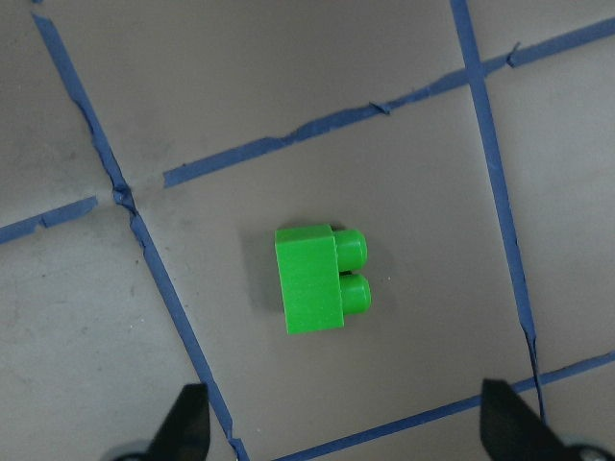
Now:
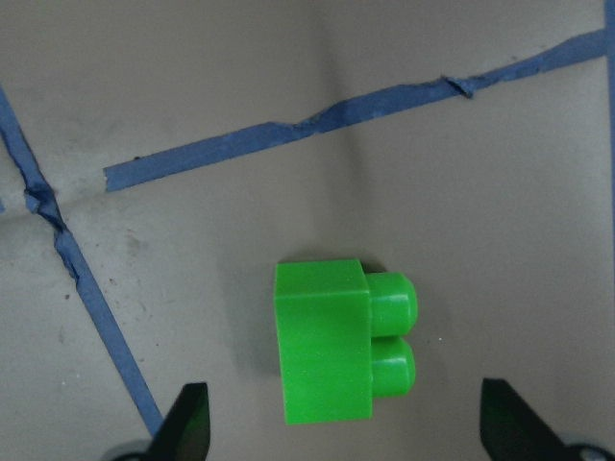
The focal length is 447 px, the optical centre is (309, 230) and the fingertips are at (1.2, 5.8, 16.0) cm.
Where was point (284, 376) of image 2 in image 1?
[285, 298]
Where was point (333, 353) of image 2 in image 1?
[315, 280]
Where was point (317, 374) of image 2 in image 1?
[305, 295]
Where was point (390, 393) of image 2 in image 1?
[355, 311]
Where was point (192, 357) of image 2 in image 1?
[221, 301]
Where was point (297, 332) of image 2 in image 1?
[291, 267]
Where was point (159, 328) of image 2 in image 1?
[199, 281]
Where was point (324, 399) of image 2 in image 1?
[311, 313]
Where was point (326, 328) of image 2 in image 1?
[309, 264]
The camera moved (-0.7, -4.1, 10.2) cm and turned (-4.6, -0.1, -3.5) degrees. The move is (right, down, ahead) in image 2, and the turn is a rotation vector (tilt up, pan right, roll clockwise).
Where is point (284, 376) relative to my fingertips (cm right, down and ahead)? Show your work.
Same point in image 1: (285, 298)
Lens distortion: small
Corrected for the turn = (285, 298) rotated by (4.6, 0.1, 3.5) degrees = (283, 260)
Parallax in y = 260 - 376 = -116 px
Pixels from centre = 260 - 230 = 30 px
Depth = (focal length · move down - pixels from centre · move ahead) / parallax = (447 · (-4.1) - 30 · 10.2) / (-116) = (-1832.7 - 306) / (-116) = -2138.7 / (-116) = 18.4 cm
Right of the camera = (x - centre x) · depth / focal length = (284 - 309) · 18.4 / 447 = -1.0 cm
Down from the camera = (y - centre y) · depth / focal length = (376 - 230) · 18.4 / 447 = 6.0 cm
From the fingertips = (right, down, depth) - fingertips = (-1.0, 6.0, 18.4) - (1.2, 5.8, 16.0) = (-2.2, 0.2, 2.4) cm
Would closing now pinch that exact spot? no
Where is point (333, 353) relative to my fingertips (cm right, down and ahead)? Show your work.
Same point in image 1: (315, 280)
Lens distortion: small
Corrected for the turn = (315, 280) rotated by (4.6, 0.1, 3.5) degrees = (314, 244)
Parallax in y = 244 - 353 = -109 px
Pixels from centre = 244 - 230 = 14 px
Depth = (focal length · move down - pixels from centre · move ahead) / parallax = (447 · (-4.1) - 14 · 10.2) / (-109) = (-1832.7 - 142.8) / (-109) = -1975.5 / (-109) = 18.1 cm
Right of the camera = (x - centre x) · depth / focal length = (333 - 309) · 18.1 / 447 = 1.0 cm
Down from the camera = (y - centre y) · depth / focal length = (353 - 230) · 18.1 / 447 = 5.0 cm
From the fingertips = (right, down, depth) - fingertips = (1.0, 5.0, 18.1) - (1.2, 5.8, 16.0) = (-0.2, -0.8, 2.1) cm
Would closing now pinch that exact spot? no
